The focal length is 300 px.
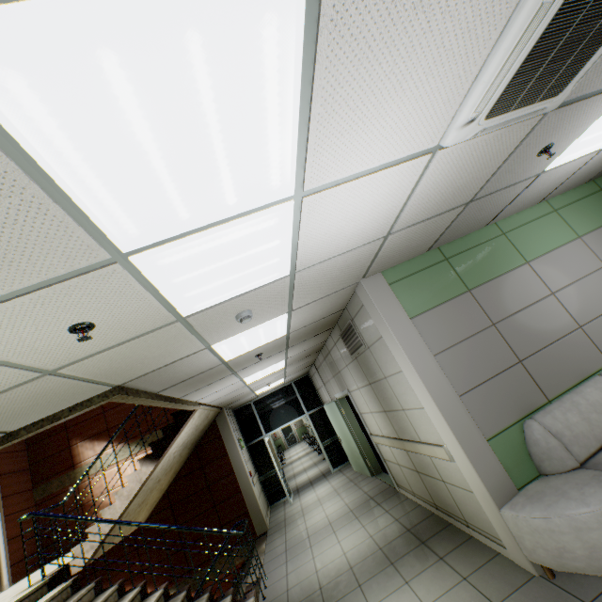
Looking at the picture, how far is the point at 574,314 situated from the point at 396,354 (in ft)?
7.72

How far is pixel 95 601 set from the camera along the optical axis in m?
4.18

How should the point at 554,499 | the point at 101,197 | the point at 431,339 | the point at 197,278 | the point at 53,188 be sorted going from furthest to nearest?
the point at 431,339 > the point at 554,499 > the point at 197,278 > the point at 101,197 > the point at 53,188

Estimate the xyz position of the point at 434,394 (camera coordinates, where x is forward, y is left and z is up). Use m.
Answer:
(3.31, -1.46, -1.03)

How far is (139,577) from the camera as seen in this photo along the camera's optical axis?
23.8 feet

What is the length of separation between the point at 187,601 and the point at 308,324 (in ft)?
14.7

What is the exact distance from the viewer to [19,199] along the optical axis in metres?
1.05

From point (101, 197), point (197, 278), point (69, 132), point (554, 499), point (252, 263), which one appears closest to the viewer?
point (69, 132)

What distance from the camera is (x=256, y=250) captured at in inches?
80.5

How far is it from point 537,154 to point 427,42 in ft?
7.45

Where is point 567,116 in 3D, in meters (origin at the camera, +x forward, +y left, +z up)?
(2.37, -2.10, 1.46)

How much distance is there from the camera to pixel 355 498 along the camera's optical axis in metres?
6.87

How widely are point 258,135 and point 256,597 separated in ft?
20.8

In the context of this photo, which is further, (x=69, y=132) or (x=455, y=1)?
(x=455, y=1)

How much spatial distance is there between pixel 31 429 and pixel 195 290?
8.17ft

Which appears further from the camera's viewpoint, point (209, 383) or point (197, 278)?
point (209, 383)

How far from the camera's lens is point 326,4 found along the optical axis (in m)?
0.95

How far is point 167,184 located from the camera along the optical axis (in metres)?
1.27

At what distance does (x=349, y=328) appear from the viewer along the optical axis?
16.1 ft

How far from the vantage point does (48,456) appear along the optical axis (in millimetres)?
8039

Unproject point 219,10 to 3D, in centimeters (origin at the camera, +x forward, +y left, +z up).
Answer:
(85, 23, 81)

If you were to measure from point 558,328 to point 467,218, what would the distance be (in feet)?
5.92

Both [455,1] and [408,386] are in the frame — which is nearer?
[455,1]
